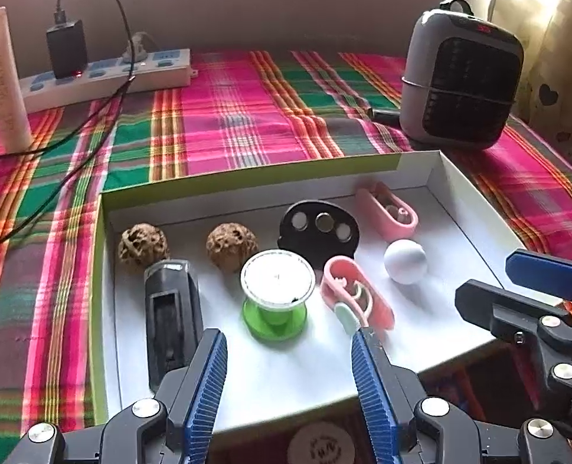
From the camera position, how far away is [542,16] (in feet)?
1.666

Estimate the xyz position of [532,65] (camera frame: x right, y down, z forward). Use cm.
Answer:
(53.0, -36.6, 59.6)

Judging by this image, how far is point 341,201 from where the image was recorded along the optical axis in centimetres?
25.4

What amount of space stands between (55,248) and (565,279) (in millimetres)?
294

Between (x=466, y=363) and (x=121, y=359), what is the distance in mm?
174

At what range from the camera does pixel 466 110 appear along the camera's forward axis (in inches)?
11.63

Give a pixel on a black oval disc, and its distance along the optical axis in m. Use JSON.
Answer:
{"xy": [319, 229], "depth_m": 0.206}

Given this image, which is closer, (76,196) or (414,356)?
(414,356)

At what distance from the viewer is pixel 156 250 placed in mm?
183

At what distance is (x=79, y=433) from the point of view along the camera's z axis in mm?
68

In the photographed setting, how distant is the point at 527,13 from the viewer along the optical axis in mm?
513

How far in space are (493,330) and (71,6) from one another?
0.618m

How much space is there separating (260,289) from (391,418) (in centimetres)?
9.7

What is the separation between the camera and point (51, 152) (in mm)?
283

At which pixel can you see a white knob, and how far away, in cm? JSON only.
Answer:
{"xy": [405, 260], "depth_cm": 19.7}

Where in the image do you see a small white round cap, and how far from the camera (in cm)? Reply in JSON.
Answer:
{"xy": [322, 452], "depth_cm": 12.5}

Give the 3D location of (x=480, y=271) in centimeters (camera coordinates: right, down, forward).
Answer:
(13.1, 2.6, 22.0)

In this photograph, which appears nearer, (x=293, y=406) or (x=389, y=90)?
(x=293, y=406)

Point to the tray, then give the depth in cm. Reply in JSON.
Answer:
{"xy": [460, 193], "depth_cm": 24.1}

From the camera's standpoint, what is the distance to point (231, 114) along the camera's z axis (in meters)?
0.340

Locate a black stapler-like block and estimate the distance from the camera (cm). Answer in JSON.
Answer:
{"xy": [169, 316], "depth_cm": 15.8}

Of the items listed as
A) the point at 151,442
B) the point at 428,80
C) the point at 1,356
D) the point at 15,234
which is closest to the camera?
the point at 151,442
